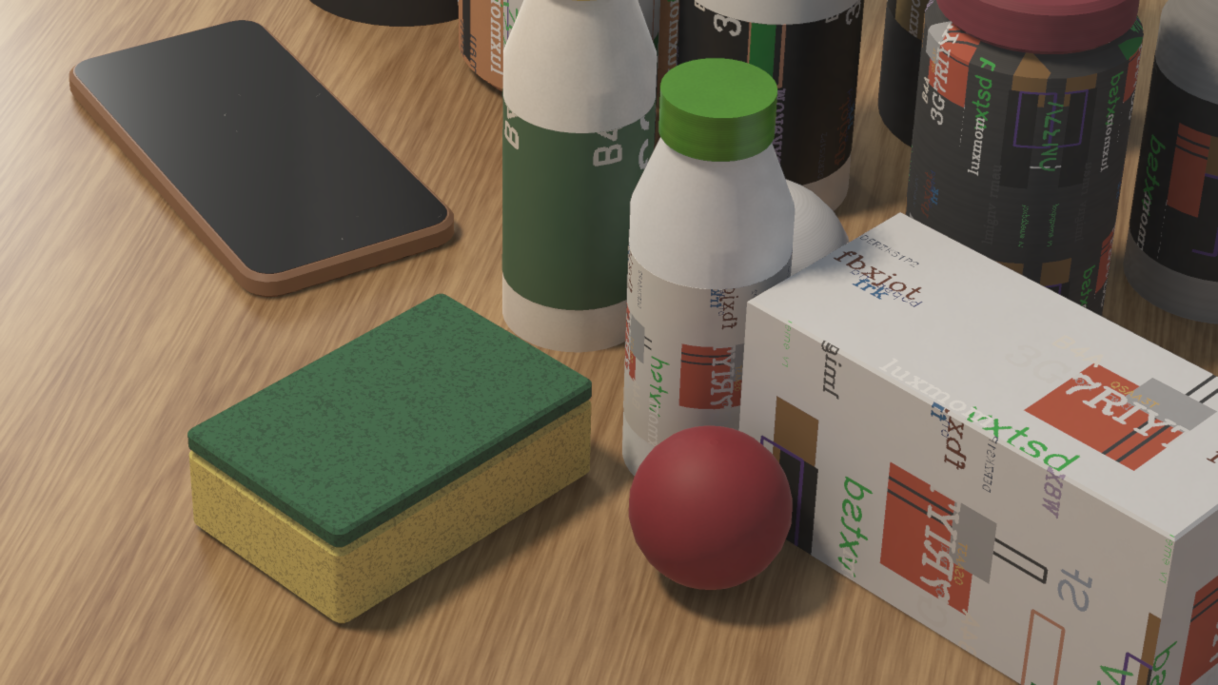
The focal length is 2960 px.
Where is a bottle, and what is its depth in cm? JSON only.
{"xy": [701, 250], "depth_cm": 76.1}
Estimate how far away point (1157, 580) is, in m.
0.699
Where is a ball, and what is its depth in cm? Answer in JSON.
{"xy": [710, 507], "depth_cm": 75.1}
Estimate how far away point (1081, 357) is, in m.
0.748
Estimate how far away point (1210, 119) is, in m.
0.846
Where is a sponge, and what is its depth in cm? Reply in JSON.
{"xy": [389, 455], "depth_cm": 76.9}
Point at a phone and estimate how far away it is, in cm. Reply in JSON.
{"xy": [260, 157], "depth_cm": 93.1}
